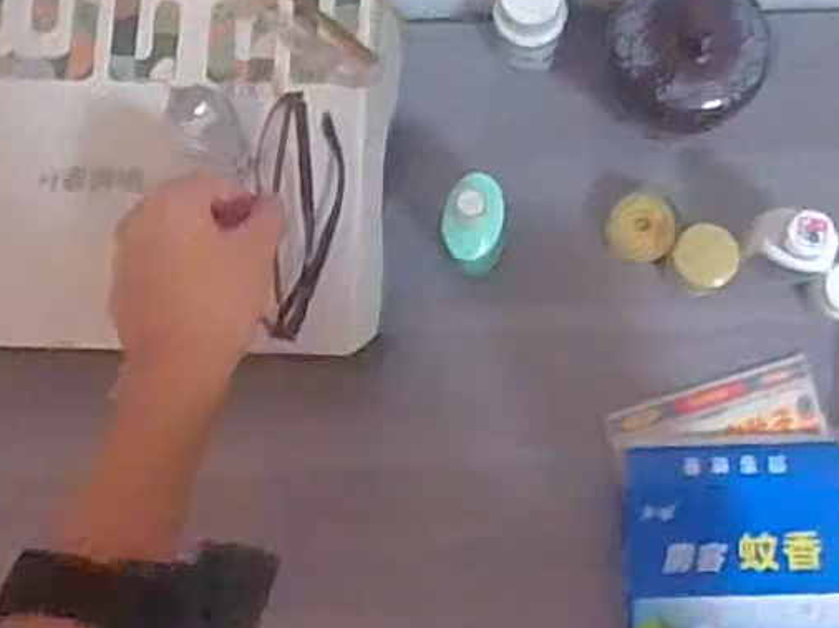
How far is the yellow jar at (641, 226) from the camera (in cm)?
67.3
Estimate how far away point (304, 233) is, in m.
0.53
